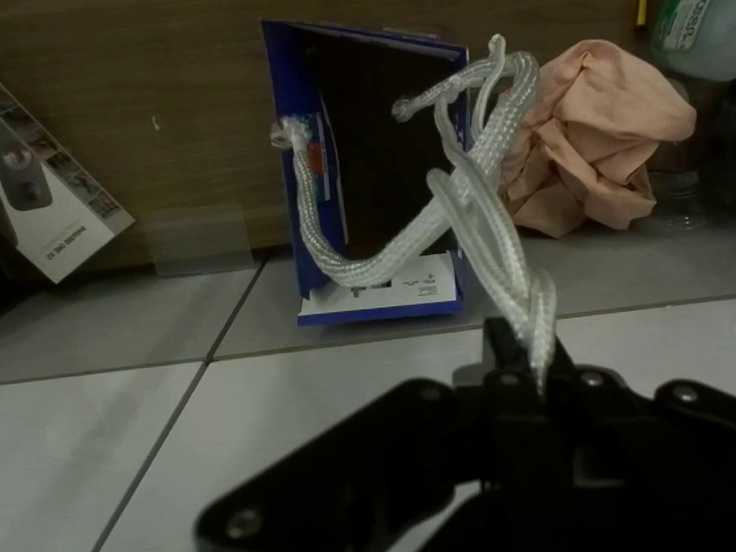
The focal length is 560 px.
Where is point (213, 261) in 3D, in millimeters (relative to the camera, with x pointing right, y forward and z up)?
(-208, 786, 19)

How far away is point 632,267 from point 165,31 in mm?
596

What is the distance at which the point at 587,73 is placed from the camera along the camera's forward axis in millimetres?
599

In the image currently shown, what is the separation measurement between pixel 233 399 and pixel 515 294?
38.4 centimetres

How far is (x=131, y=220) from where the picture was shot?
29.92 inches

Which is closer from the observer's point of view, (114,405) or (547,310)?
(547,310)

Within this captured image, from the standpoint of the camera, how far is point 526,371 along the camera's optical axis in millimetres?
133

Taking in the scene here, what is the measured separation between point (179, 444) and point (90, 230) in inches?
14.50

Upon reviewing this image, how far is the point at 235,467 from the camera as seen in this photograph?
0.418 meters

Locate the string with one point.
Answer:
(422, 230)

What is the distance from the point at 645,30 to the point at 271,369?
574mm

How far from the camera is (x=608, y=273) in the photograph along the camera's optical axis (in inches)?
23.52

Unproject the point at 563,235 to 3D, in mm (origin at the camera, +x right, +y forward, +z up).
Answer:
(252, 708, 52)

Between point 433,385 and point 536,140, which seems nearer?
point 433,385

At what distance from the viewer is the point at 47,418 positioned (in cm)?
52.2

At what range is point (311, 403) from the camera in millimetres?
474

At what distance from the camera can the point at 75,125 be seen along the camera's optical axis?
72.3 centimetres

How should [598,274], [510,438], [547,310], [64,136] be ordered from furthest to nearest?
[64,136] → [598,274] → [547,310] → [510,438]

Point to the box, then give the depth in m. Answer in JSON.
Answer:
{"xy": [285, 77], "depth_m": 0.481}
